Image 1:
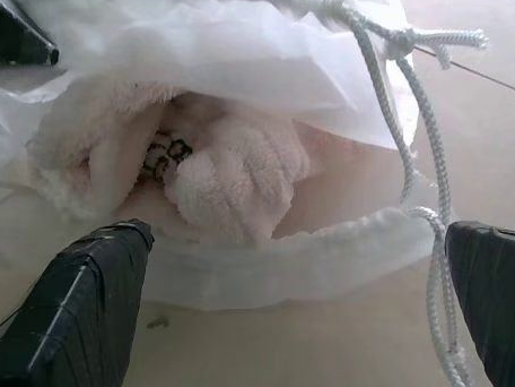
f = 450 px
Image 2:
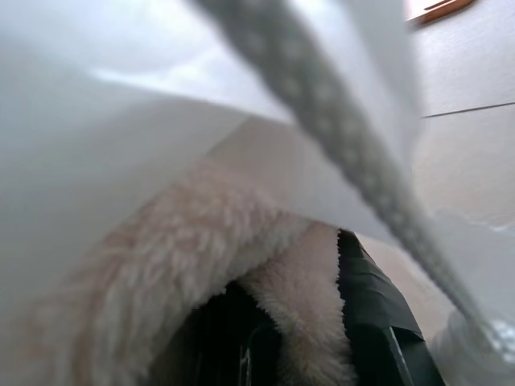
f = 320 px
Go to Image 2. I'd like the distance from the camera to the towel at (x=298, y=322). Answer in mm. 55
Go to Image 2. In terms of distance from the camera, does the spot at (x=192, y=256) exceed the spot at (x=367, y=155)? No.
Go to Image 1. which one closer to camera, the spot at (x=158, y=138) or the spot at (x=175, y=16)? spot at (x=175, y=16)
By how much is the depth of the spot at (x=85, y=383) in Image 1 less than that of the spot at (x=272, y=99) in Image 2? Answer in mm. 29
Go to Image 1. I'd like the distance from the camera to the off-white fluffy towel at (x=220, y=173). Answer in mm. 140
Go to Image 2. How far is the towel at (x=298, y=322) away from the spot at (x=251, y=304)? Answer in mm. 9
